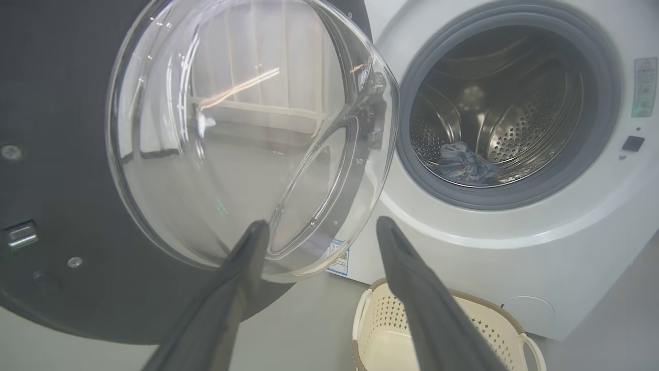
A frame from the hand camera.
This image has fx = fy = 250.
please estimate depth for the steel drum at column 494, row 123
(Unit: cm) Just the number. 71
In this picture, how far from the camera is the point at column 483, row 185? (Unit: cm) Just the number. 51
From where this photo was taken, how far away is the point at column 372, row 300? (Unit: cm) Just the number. 52
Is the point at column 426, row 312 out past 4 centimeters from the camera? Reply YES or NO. YES
